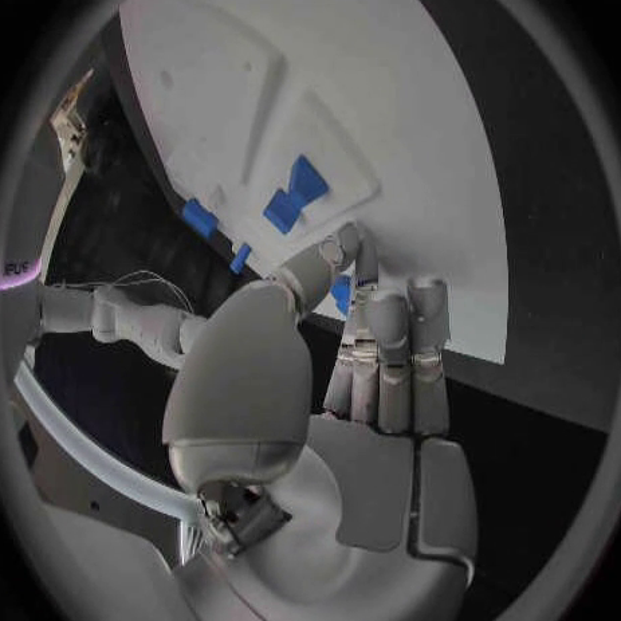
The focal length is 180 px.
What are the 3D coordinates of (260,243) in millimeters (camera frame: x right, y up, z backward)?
(-66, 72, -231)

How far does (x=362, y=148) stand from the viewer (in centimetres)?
7.1

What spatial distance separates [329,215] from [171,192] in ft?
1.57

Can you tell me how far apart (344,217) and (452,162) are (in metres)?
0.07

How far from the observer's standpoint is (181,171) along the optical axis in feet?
0.58

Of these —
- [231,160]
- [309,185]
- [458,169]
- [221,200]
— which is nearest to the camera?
[458,169]

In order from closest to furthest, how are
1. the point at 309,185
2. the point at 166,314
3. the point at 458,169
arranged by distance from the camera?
the point at 458,169 → the point at 309,185 → the point at 166,314

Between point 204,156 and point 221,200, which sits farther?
point 221,200

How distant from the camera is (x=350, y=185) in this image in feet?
0.27

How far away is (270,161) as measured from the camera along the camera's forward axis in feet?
0.33

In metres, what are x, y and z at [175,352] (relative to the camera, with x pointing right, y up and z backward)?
(-0.294, -0.071, -0.326)

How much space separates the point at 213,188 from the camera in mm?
176

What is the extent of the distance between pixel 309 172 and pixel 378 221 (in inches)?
1.86

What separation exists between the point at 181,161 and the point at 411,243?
25.1 cm

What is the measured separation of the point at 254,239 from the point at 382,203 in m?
0.19

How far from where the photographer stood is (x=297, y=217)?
0.393ft

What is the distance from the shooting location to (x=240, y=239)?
0.826 ft

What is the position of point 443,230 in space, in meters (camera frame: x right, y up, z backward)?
(0.068, 0.034, -0.075)

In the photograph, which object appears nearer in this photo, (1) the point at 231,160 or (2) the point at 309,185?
(2) the point at 309,185

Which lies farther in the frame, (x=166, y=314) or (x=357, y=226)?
(x=166, y=314)

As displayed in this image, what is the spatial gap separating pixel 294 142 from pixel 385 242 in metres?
0.07

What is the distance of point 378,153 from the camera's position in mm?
68

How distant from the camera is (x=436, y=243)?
0.276ft
